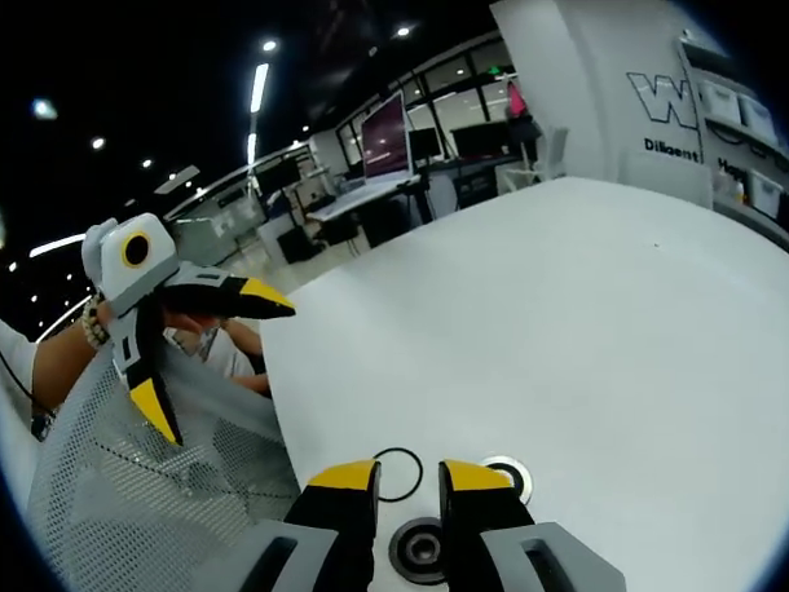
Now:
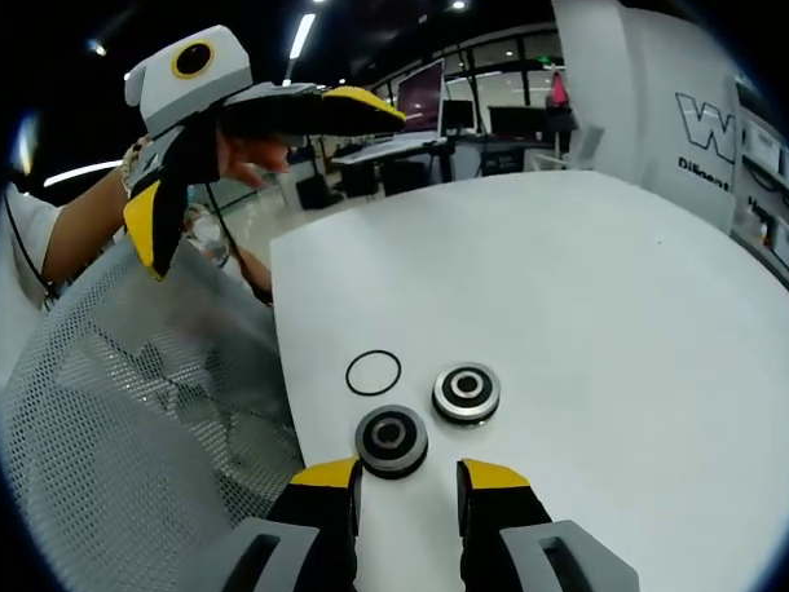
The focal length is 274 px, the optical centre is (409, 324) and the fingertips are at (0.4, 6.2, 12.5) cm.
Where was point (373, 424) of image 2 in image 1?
[405, 540]
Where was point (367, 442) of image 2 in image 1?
[402, 558]
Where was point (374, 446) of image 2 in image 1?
[409, 562]
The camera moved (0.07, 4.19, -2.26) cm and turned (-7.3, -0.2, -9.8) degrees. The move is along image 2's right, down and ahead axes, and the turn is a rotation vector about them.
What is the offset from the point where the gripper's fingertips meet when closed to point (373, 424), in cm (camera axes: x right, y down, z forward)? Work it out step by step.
In image 1: (405, 540)
Lens distortion: too large to triangulate
Estimated depth ~ 15.5 cm
Right of the camera ~ -2.2 cm
Down from the camera ~ 6.0 cm
Offset = (right, down, depth) - fingertips = (-2.2, 6.0, 15.5) - (0.4, 6.2, 12.5) = (-2.6, -0.2, 3.0) cm
Would the fingertips close on that exact spot? no
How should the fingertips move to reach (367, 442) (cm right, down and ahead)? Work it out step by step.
In image 1: (402, 558)
Lens distortion: too large to triangulate
Estimated depth ~ 14.7 cm
Right of the camera ~ -2.4 cm
Down from the camera ~ 6.8 cm
Offset = (right, down, depth) - fingertips = (-2.4, 6.8, 14.7) - (0.4, 6.2, 12.5) = (-2.8, 0.6, 2.2) cm
Would the fingertips close on that exact spot? no
